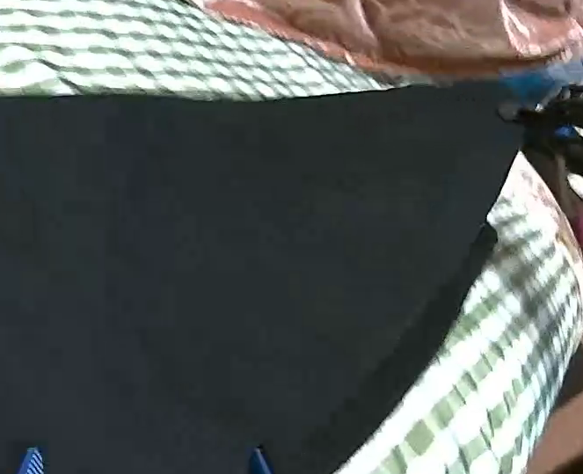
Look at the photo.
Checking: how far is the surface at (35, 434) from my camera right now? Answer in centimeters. 14.2 cm.
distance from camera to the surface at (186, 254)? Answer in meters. 0.231 m.
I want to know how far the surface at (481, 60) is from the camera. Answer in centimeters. 73.3 cm.
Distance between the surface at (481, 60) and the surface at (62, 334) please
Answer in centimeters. 72.9 cm.
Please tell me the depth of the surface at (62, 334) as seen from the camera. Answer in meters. 0.173 m.
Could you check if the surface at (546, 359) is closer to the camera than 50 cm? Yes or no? Yes.
